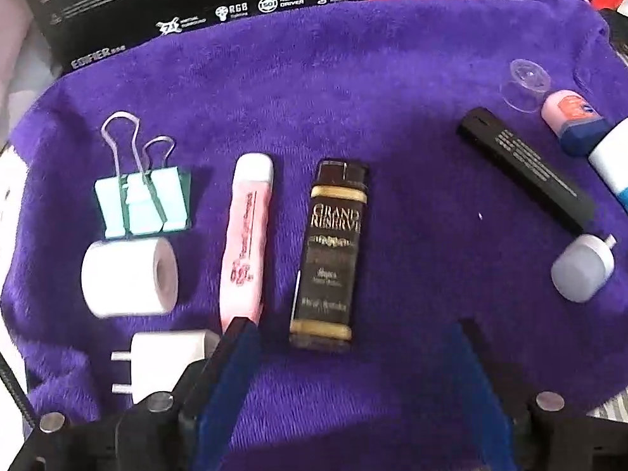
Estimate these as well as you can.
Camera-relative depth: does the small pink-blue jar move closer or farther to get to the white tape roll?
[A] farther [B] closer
B
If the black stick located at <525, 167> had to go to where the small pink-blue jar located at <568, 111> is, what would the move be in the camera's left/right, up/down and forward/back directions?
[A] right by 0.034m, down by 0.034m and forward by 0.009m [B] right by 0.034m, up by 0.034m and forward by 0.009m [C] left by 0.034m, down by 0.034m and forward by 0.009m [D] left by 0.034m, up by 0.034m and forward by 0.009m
B
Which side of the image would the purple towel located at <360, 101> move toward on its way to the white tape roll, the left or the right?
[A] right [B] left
B
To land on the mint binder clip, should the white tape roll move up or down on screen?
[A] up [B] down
A
